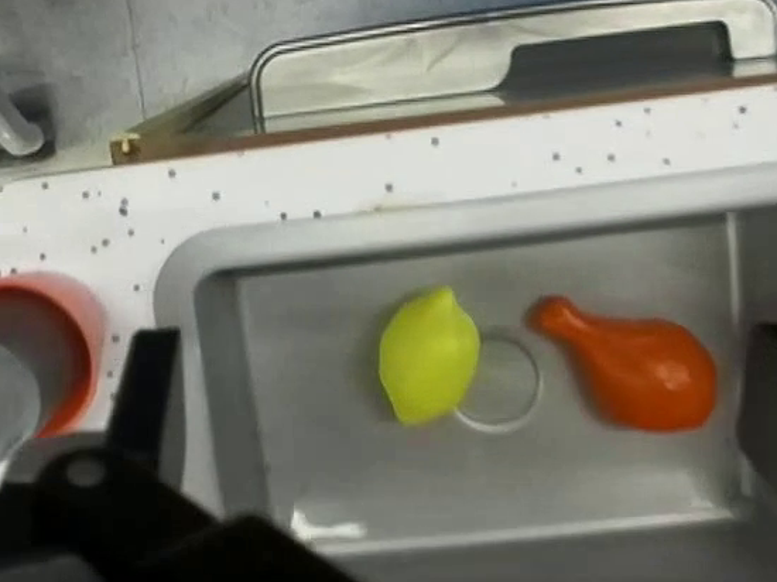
> Name the side of the orange drumstick where the lemon isn't, left or right.
right
> Pick the item nearer the photo's left edge: the lemon or the orange drumstick?
the lemon
